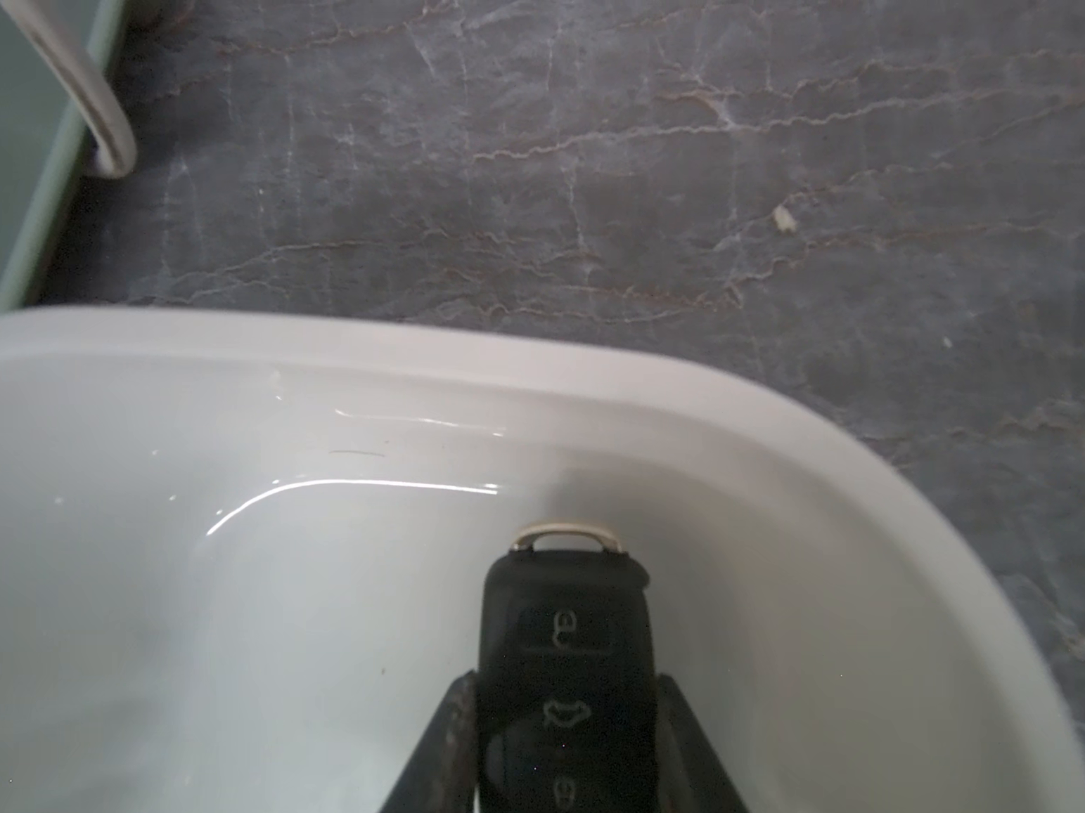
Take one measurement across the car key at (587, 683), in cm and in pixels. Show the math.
Actual size ≈ 3.2 cm
Endpoints: (477, 683), (655, 683)
Size in pixels = 655 − 477 = 178 px
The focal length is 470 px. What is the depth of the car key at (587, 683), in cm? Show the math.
Distance = focal length × actual size / size in pixels = 470 × 3.2 / 178 = 8.4 cm
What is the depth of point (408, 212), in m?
0.13
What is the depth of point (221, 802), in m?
0.10
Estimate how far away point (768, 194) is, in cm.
12.5
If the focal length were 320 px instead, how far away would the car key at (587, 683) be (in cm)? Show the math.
Distance = focal length × actual size / size in pixels = 320 × 3.2 / 178 = 5.8 cm
